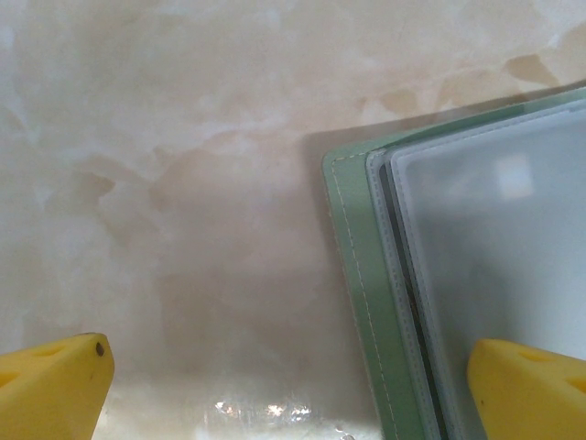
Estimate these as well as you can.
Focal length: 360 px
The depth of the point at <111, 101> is 4.4 inches.
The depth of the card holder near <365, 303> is 4.1 inches.
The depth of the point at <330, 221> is 4.2 inches.
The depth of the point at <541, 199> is 3.8 inches.
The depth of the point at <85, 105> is 4.4 inches.
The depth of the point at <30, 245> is 4.5 inches.
